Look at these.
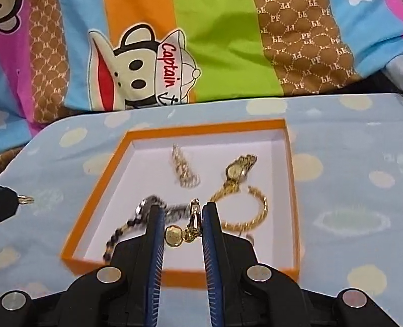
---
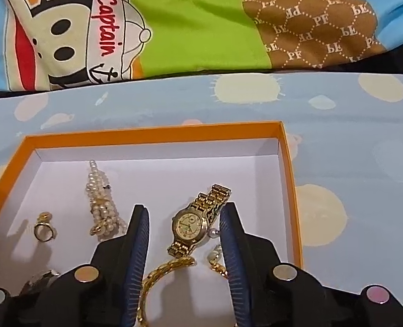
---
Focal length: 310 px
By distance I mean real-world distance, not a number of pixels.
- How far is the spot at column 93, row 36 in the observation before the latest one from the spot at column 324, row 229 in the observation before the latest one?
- Close to 498 millimeters.
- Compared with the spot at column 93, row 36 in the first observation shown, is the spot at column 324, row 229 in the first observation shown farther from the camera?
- no
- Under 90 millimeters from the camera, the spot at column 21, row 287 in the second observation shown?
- no
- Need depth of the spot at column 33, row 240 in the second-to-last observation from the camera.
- 319 millimeters.
